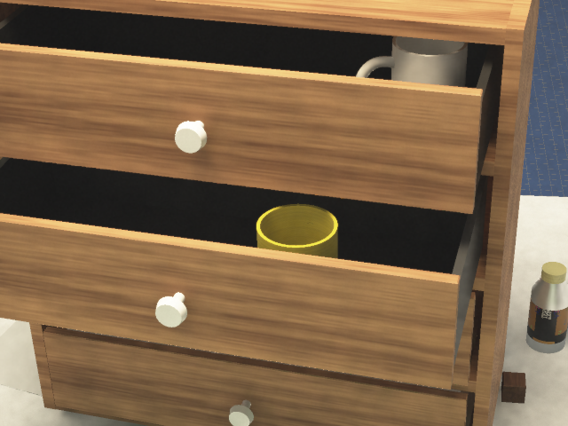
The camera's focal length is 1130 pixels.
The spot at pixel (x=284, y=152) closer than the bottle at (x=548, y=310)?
yes

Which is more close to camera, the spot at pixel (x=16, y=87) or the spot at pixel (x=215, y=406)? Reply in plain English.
I'd say the spot at pixel (x=16, y=87).

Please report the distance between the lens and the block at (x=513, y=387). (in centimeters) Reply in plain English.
It's 134.7 cm away.

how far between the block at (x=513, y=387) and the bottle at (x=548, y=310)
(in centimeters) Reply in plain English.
Best guess: 11.7 cm.

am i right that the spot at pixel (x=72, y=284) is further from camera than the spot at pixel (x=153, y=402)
no

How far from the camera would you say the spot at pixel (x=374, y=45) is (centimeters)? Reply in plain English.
It's 114.5 cm away.

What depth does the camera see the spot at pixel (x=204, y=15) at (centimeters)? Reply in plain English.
It's about 103.9 cm away.

